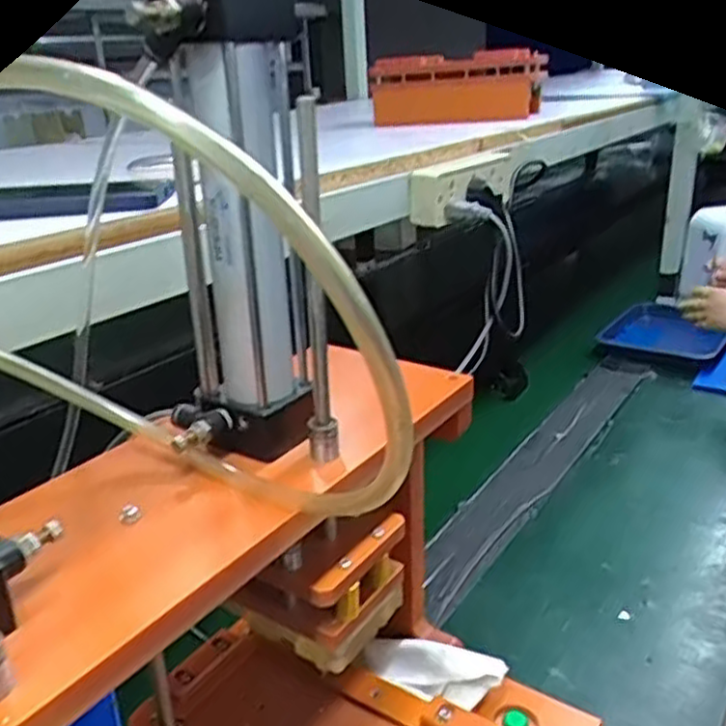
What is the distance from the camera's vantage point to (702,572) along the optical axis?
85.6 cm

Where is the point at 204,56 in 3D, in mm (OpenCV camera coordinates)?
(-66, -128, 310)

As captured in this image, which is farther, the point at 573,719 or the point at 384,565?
the point at 573,719

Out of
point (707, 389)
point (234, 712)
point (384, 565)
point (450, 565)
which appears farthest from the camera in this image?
point (707, 389)

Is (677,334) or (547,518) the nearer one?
(547,518)

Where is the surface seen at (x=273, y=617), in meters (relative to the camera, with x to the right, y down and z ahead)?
(-0.047, 0.133, 0.389)

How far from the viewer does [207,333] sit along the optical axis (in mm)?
381

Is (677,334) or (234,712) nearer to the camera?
(234,712)

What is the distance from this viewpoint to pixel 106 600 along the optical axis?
0.925ft

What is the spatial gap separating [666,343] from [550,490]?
1.903 feet

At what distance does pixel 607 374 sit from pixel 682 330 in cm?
16.1

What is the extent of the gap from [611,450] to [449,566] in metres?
0.378

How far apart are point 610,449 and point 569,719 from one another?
66.7cm

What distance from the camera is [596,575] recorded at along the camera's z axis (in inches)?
33.71

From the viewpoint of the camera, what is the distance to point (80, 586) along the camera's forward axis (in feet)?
0.942

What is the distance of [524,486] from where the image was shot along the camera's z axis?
1.077m

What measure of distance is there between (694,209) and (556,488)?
0.760 meters

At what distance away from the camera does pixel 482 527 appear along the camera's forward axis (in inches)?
41.47

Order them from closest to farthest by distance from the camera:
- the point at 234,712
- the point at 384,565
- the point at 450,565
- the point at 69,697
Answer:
the point at 69,697, the point at 384,565, the point at 234,712, the point at 450,565

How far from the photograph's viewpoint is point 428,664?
0.524m

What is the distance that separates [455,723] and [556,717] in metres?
0.094

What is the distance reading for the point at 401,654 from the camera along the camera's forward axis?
535 millimetres

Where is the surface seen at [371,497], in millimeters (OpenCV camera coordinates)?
(3, 49, 270)
